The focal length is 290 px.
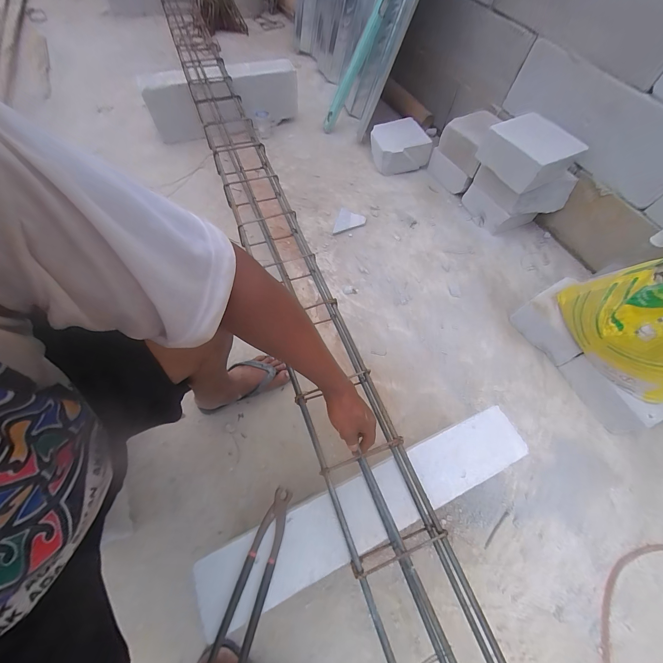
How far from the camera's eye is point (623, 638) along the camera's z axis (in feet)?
1.98

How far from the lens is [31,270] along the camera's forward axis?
0.568 ft

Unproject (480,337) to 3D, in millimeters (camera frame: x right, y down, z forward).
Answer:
(465, 19, 901)

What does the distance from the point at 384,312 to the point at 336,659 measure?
805mm

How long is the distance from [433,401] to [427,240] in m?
0.61

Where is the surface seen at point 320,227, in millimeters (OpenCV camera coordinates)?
(-42, -404, 1117)

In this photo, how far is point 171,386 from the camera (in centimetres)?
40.0

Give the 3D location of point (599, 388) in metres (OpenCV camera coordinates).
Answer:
(0.737, 0.158, 0.794)

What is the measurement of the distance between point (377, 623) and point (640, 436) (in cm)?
90.0

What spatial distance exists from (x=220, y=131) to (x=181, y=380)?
3.351ft

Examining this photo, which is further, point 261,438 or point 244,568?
point 261,438

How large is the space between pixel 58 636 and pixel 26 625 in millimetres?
36

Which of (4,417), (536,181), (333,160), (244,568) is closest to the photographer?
(4,417)

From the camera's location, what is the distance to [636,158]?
2.815 ft

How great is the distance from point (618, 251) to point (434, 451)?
1.01m

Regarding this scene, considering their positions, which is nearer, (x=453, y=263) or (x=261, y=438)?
(x=261, y=438)

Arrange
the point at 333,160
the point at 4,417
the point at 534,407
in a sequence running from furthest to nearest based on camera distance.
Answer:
the point at 333,160, the point at 534,407, the point at 4,417

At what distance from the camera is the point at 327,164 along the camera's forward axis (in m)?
1.31

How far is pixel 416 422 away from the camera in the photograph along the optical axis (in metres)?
0.79

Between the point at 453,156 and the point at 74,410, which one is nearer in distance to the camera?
the point at 74,410

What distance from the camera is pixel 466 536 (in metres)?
0.67

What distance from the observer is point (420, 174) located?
1.31 m

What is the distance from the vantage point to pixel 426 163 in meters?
1.27
